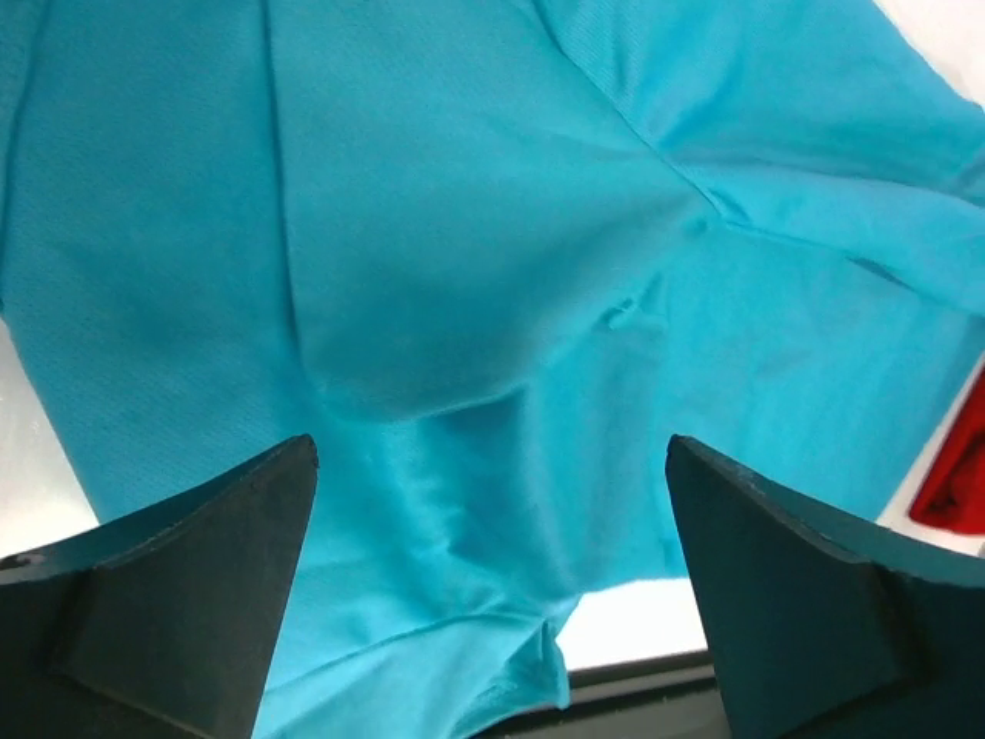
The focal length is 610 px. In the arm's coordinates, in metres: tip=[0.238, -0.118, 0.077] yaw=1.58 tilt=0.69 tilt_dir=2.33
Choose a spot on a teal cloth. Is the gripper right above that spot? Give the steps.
Teal cloth: pixel (487, 245)
Where the gripper would land: (401, 368)
Offset right in the image: about 0.033 m
Offset up in the image: about 0.035 m
Image right, in the arm's axes = (cos(yaw), sin(yaw)) = (cos(1.58), sin(1.58)) = (-0.009, 1.000)
Image up, in the arm's axes = (-sin(yaw), cos(yaw)) = (-1.000, -0.009)
Move = offset right * image right + offset up * image up = 0.033 * (-0.009, 1.000) + 0.035 * (-1.000, -0.009) = (-0.035, 0.033) m
Target = tip + move = (0.238, -0.118) + (-0.035, 0.033) = (0.203, -0.085) m
Length of the move = sqrt((-0.035)^2 + 0.033^2) = 0.048 m
Lined up (within 0.02 m)? 0.048 >= 0.02, so no
